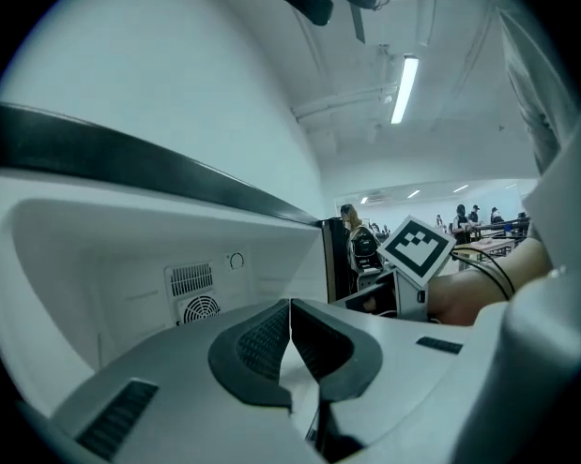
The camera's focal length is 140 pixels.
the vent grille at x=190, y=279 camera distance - 223 mm
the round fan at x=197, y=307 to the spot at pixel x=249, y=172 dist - 548 mm
